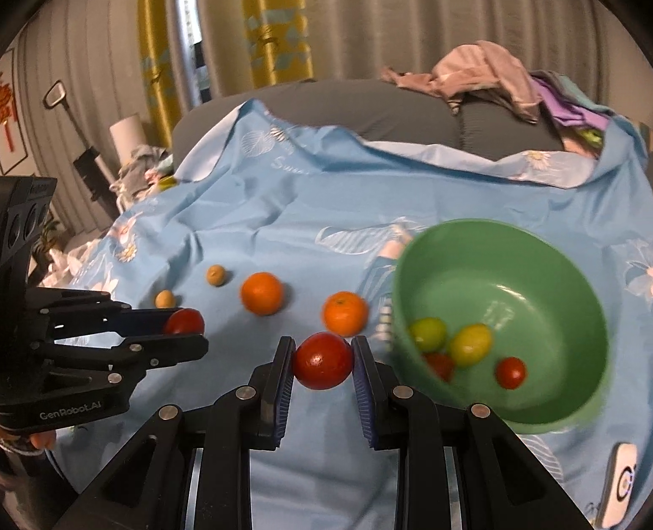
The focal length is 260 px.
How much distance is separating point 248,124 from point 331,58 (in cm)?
53.0

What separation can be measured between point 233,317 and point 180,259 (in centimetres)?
13.2

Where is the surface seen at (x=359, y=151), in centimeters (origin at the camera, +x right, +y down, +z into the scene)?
(7.0, -23.7, 50.4)

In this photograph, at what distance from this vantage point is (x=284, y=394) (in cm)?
8.2

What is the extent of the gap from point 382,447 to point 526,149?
60.8cm

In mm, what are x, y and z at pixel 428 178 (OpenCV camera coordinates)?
(207, -176, 480)

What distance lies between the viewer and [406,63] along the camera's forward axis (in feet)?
2.304

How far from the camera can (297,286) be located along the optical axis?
291mm

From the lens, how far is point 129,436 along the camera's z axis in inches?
5.91

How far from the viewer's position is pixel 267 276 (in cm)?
25.7

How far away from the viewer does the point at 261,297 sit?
24.6cm

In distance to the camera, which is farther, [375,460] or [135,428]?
[135,428]

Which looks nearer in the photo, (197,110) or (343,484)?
(343,484)

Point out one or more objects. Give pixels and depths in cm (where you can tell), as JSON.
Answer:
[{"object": "green plastic bowl", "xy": [578, 292]}, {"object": "brighter red round tomato", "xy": [323, 360], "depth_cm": 10.3}]

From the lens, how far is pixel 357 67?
0.753 meters

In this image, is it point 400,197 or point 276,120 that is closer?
point 400,197

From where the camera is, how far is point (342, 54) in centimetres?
71.8

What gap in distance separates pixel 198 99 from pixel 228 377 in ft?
3.860
